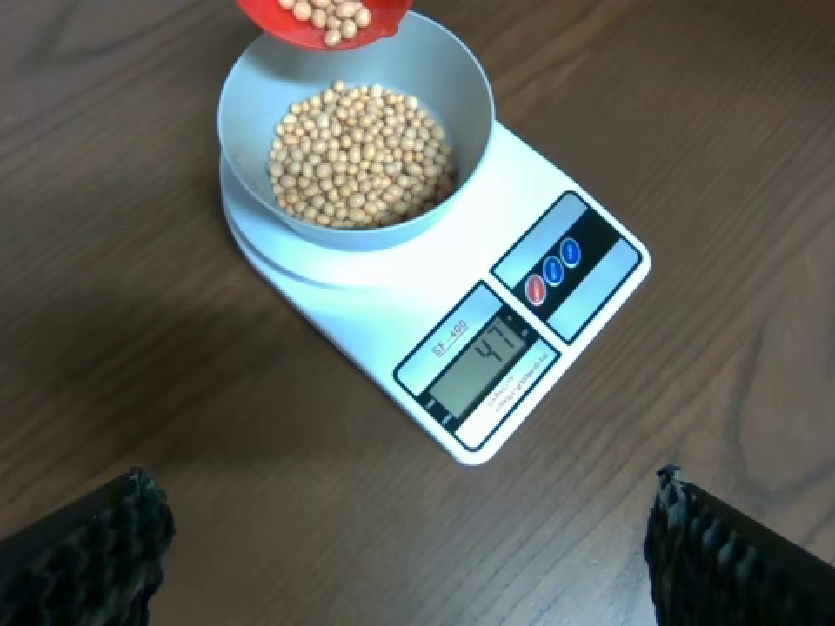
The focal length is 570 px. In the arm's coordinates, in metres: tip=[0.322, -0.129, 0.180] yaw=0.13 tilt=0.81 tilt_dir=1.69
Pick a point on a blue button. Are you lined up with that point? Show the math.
Blue button: pixel (569, 246)
Going straight down, the gripper lands at: (403, 520)
Error right in the picture ≈ 0.086 m
Error up in the picture ≈ 0.138 m
Picture right, in the arm's axes = (cos(yaw), sin(yaw)) = (cos(0.13), sin(0.13)) = (0.992, 0.130)
Picture up, in the arm's axes = (-sin(yaw), cos(yaw)) = (-0.130, 0.992)
Move = error right × picture right + error up × picture up = 0.086 × (0.992, 0.130) + 0.138 × (-0.130, 0.992) = (0.067, 0.148) m
New position = tip + move = (0.322, -0.129) + (0.067, 0.148) = (0.389, 0.019) m
Length of the move = √(0.067² + 0.148²) = 0.162 m
Lined up (within 0.02 m)? 0.162 ≥ 0.02, so no
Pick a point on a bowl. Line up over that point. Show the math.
Bowl: pixel (421, 63)
Going straight down, the gripper lands at: (403, 520)
Error right in the picture ≈ 0.006 m
Error up in the picture ≈ 0.212 m
Picture right, in the arm's axes = (cos(yaw), sin(yaw)) = (cos(0.13), sin(0.13)) = (0.992, 0.130)
Picture up, in the arm's axes = (-sin(yaw), cos(yaw)) = (-0.130, 0.992)
Move = error right × picture right + error up × picture up = 0.006 × (0.992, 0.130) + 0.212 × (-0.130, 0.992) = (-0.022, 0.211) m
New position = tip + move = (0.322, -0.129) + (-0.022, 0.211) = (0.300, 0.082) m
Length of the move = √((-0.022)² + 0.211²) = 0.212 m
Lined up before the move (within 0.02 m)? 0.212 ≥ 0.02, so no
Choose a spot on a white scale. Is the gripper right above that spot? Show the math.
White scale: pixel (465, 313)
Going straight down, the gripper lands at: (403, 520)
Error right in the picture ≈ 0.029 m
Error up in the picture ≈ 0.098 m
Picture right, in the arm's axes = (cos(yaw), sin(yaw)) = (cos(0.13), sin(0.13)) = (0.992, 0.130)
Picture up, in the arm's axes = (-sin(yaw), cos(yaw)) = (-0.130, 0.992)
Move = error right × picture right + error up × picture up = 0.029 × (0.992, 0.130) + 0.098 × (-0.130, 0.992) = (0.016, 0.101) m
New position = tip + move = (0.322, -0.129) + (0.016, 0.101) = (0.338, -0.028) m
Length of the move = √(0.016² + 0.101²) = 0.102 m
Lined up (within 0.02 m)? 0.102 ≥ 0.02, so no
